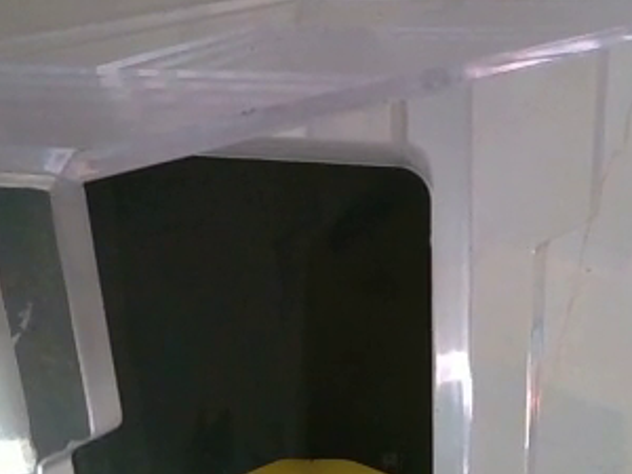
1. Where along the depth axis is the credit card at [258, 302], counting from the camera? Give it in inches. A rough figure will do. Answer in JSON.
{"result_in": 4}
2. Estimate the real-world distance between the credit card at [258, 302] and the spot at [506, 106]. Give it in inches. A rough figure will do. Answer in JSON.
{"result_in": 5}
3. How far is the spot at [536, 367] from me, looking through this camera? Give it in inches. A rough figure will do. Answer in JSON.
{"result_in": 10}
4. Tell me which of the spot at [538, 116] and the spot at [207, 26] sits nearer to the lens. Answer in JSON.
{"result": "spot at [207, 26]"}
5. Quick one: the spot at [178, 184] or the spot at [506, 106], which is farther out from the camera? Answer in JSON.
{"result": "spot at [506, 106]"}
